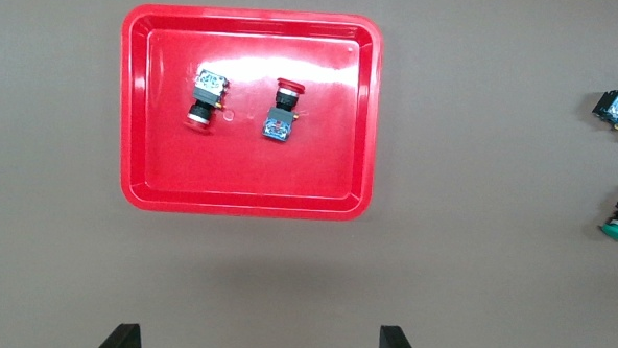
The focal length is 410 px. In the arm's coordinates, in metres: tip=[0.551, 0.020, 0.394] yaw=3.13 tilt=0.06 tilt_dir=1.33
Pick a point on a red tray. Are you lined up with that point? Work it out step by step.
Red tray: at (159, 156)
Where the gripper would land: (284, 183)
Error right in the picture ~ -0.170 m
Error up in the picture ~ 0.040 m
Picture right, in the arm's axes = (cos(yaw), sin(yaw)) = (cos(3.13), sin(3.13)) = (-1.000, 0.012)
Picture up, in the arm's axes = (-sin(yaw), cos(yaw)) = (-0.012, -1.000)
Move = error right * picture right + error up * picture up = -0.170 * (-1.000, 0.012) + 0.040 * (-0.012, -1.000) = (0.170, -0.042) m
Goal = tip + move = (0.551, 0.020) + (0.170, -0.042) = (0.721, -0.022) m
Length of the move = sqrt(0.170**2 + (-0.042)**2) = 0.175 m
Lined up (within 0.02 m)? 0.175 >= 0.02, so no
